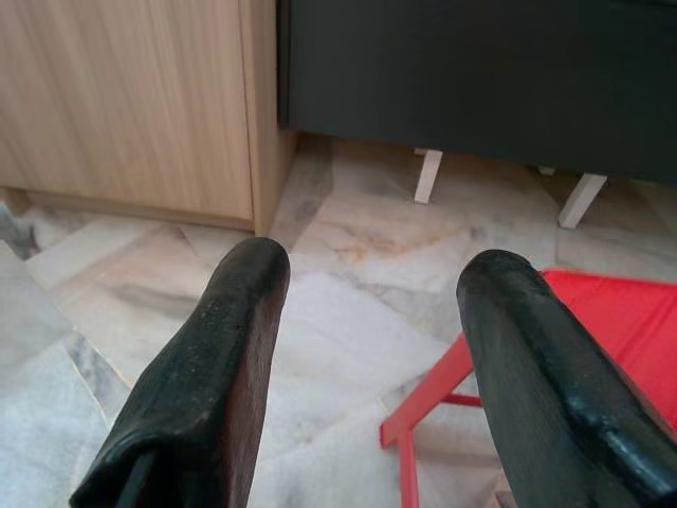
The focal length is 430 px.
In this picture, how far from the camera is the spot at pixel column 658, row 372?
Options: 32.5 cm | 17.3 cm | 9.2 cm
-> 32.5 cm
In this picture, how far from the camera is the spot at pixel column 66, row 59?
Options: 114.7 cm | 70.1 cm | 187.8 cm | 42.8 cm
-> 70.1 cm
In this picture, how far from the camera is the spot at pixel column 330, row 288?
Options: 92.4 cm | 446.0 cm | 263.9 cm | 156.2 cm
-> 92.4 cm
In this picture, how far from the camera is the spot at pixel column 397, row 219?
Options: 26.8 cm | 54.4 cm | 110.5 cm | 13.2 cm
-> 110.5 cm
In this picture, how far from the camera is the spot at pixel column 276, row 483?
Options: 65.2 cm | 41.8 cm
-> 65.2 cm
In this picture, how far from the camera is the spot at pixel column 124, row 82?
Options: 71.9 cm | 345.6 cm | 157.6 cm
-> 71.9 cm
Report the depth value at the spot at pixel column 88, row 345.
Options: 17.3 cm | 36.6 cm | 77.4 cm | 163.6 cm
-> 77.4 cm
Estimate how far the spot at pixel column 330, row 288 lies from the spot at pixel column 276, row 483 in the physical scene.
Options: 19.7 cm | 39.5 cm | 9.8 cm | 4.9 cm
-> 39.5 cm
